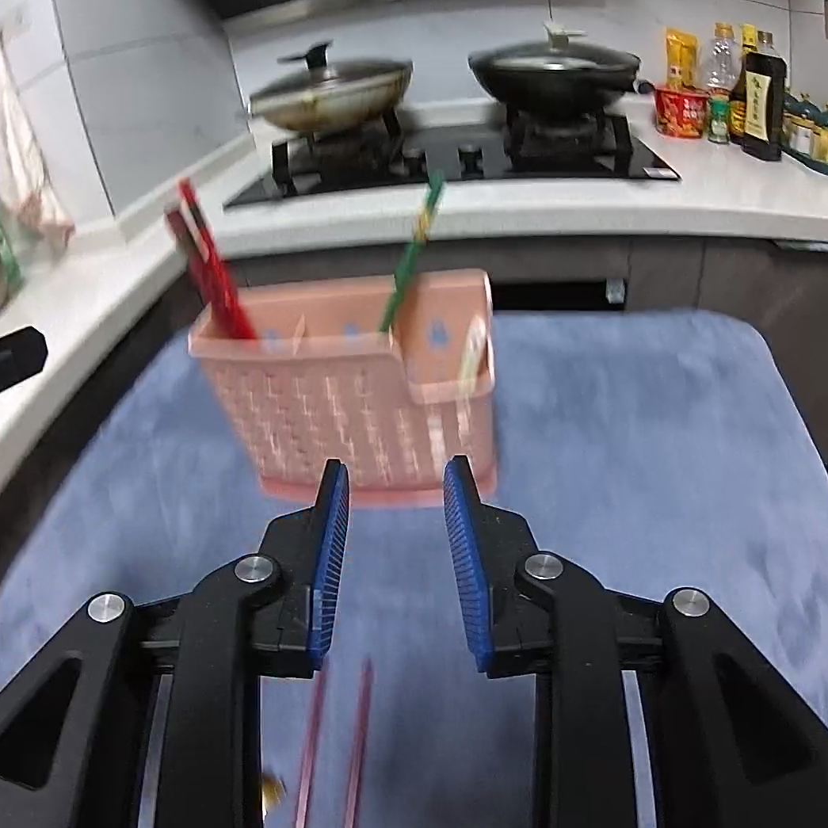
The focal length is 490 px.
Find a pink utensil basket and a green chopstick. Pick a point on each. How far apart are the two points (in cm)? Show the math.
Pink utensil basket: pixel (360, 409), depth ≈ 29.2 cm
Green chopstick: pixel (412, 258), depth ≈ 29.0 cm
Offset across the image ≈ 9.5 cm
Depth offset = 29.2 − 29.0 = 0.2 cm
Straight-line distance = √(offset across the image² + depth offset²) = √(9.5² + 0.2²) = 9.5 cm
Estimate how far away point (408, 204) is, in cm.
66.6
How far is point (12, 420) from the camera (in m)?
0.403
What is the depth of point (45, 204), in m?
0.679
